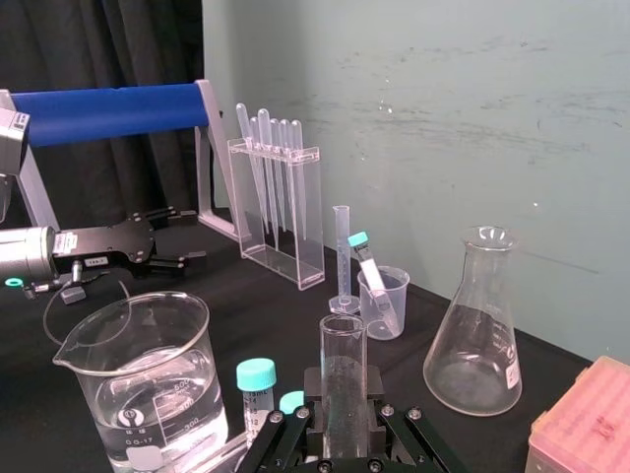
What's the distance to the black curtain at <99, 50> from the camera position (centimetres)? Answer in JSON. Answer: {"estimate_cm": 93.7}
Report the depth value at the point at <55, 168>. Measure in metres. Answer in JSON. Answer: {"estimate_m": 1.036}
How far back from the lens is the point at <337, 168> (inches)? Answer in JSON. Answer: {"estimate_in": 39.6}
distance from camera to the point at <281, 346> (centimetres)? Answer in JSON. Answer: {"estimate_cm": 43.1}
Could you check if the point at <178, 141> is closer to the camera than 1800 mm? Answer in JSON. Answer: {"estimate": true}
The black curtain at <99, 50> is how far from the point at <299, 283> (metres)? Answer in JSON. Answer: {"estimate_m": 0.832}
